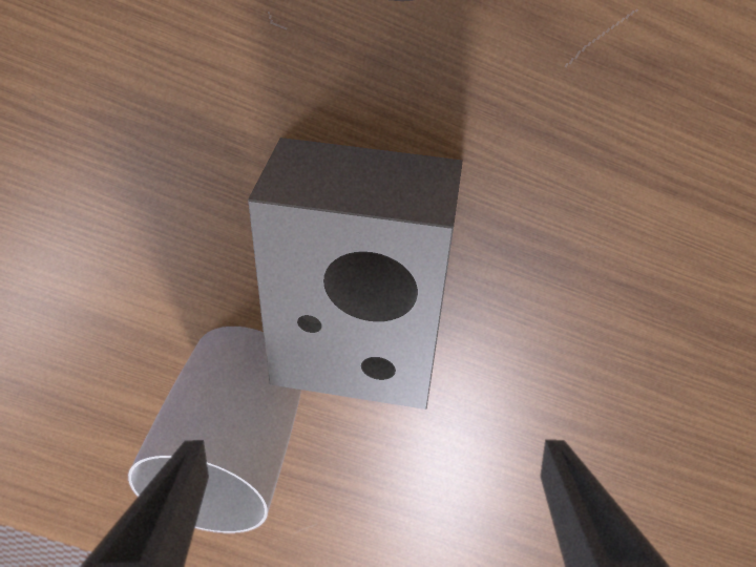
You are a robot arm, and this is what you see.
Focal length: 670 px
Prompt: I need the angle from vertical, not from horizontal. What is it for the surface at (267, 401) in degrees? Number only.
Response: 2

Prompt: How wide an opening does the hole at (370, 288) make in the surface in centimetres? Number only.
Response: 3.2

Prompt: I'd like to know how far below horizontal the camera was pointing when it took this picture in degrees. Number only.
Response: 46

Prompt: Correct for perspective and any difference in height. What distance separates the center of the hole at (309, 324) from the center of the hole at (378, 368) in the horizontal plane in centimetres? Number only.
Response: 3.2

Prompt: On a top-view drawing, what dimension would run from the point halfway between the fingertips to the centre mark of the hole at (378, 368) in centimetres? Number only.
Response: 8.8

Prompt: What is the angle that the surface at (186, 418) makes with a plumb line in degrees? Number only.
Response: 1

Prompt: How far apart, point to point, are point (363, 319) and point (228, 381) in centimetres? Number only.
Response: 7.8

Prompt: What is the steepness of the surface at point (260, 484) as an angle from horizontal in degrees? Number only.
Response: 89

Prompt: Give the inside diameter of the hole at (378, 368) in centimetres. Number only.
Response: 1.3

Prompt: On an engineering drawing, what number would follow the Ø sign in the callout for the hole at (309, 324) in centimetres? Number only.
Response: 0.9

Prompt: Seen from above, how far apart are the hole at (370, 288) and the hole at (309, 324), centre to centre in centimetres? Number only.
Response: 3.0

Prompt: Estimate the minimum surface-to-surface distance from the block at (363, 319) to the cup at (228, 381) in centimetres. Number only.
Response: 1.5

